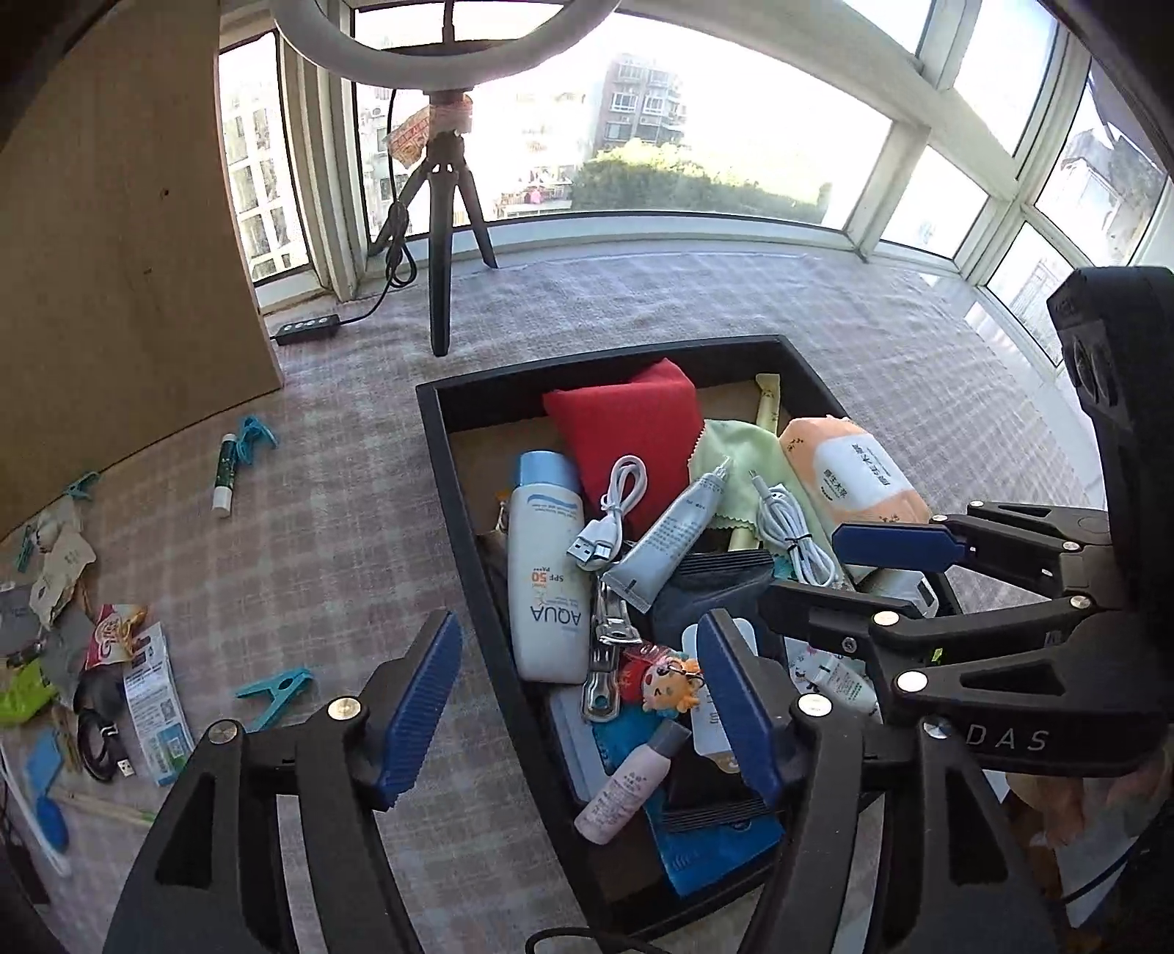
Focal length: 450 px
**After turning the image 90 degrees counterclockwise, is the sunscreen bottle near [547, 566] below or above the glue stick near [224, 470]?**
above

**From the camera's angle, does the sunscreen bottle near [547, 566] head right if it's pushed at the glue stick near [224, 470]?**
no

